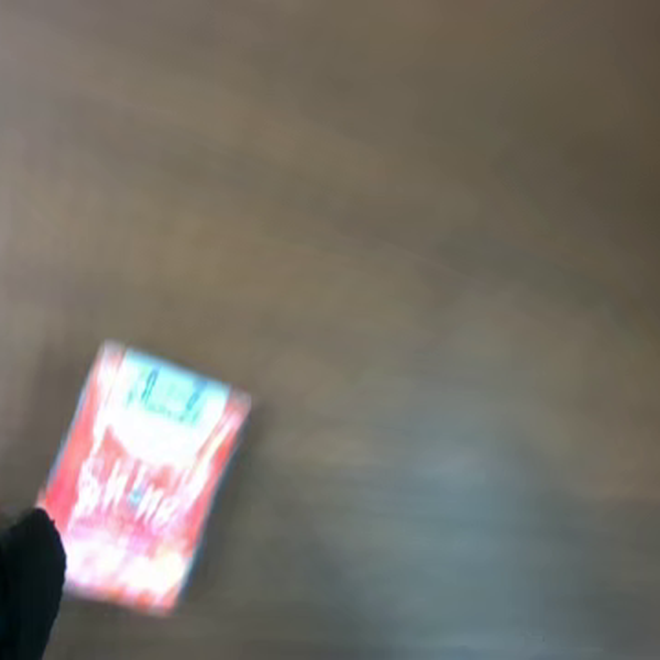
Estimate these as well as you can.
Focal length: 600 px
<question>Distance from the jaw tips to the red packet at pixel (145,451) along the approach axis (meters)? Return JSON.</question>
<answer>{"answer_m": 0.090}</answer>
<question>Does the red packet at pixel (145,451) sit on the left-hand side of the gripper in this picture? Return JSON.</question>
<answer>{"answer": true}</answer>
